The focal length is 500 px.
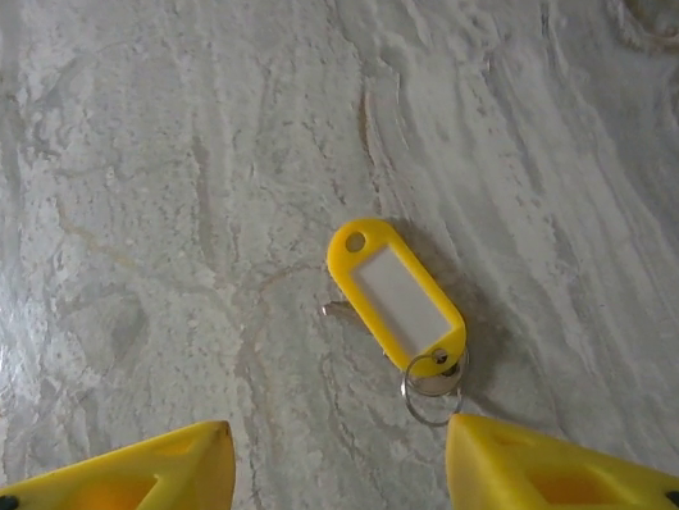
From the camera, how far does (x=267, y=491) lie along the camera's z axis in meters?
0.141

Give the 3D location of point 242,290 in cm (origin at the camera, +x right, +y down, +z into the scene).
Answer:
(-3.0, 1.1, 15.3)

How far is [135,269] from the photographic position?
6.56 inches

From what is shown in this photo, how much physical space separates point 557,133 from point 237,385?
0.375 ft

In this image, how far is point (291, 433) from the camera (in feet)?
0.465

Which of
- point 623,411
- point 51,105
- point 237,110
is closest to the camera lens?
point 623,411

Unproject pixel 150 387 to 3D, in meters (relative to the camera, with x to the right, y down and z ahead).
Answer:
(-0.060, 0.042, 0.158)

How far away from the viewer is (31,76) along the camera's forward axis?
19.7 centimetres

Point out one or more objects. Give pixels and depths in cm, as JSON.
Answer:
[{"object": "yellow key tag", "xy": [395, 294], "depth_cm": 13.8}]

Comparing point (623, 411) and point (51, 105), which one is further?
point (51, 105)

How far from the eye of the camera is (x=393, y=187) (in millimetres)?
144

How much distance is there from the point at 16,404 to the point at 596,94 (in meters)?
0.209

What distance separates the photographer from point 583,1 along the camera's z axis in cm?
13.6

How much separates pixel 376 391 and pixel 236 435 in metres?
0.044

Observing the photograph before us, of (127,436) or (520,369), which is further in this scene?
(127,436)

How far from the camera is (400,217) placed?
5.59 inches

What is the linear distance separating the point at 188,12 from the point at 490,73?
109mm

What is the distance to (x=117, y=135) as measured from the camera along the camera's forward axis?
178 mm
